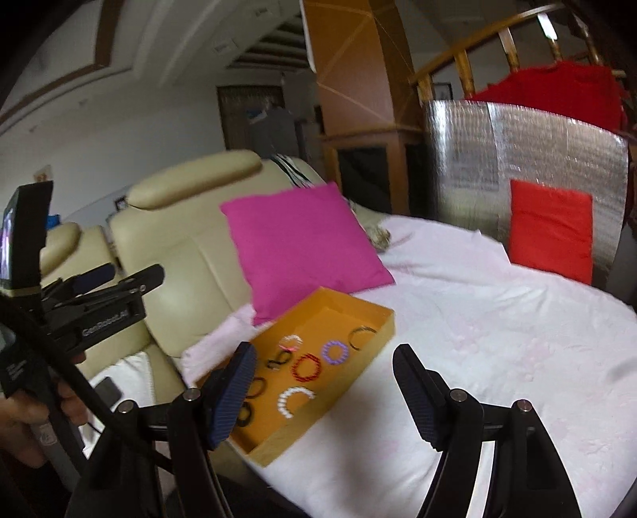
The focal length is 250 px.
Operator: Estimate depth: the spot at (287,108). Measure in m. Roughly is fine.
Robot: 4.21 m
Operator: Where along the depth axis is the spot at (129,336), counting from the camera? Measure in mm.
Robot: 545 mm
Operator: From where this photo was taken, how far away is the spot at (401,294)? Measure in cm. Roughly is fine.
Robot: 61 cm
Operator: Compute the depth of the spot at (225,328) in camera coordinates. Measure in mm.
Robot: 581 mm
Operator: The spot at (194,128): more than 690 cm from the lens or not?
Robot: no
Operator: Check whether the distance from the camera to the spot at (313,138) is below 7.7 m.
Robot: yes
